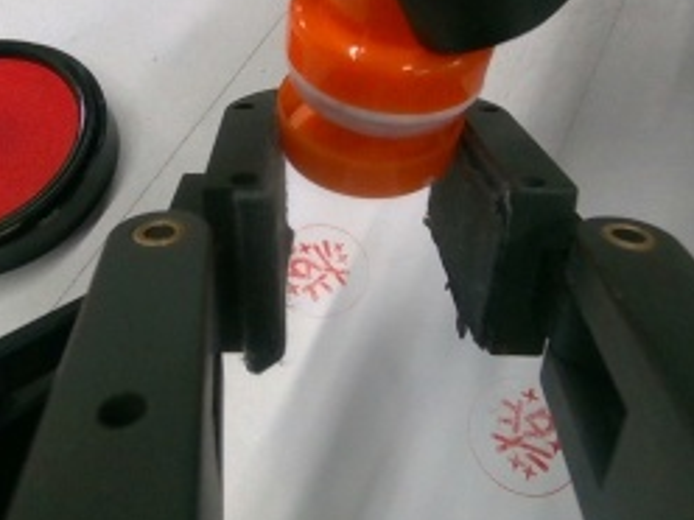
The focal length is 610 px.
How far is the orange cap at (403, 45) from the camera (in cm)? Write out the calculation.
Real size ≈ 2.5 cm
Edges: (292, 6), (482, 74)
Apparent size = √((482 - 292)² + (74 - 6)²) = 202 px
Depth = focal length · real size / apparent size = 610 · 2.5 / 202 = 7.5 cm
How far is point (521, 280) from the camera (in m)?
0.074
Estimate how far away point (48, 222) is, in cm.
14.5
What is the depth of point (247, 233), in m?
0.073
